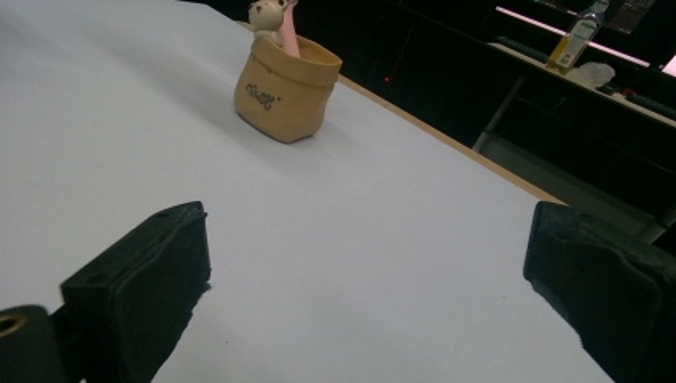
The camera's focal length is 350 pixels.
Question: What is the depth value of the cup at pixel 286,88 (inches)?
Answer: Roughly 11.2 in

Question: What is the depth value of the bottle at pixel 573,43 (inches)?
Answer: Roughly 42.2 in

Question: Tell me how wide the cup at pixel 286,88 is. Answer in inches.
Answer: Roughly 3.1 in

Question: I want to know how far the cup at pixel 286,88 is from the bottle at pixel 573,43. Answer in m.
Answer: Roughly 1.167 m

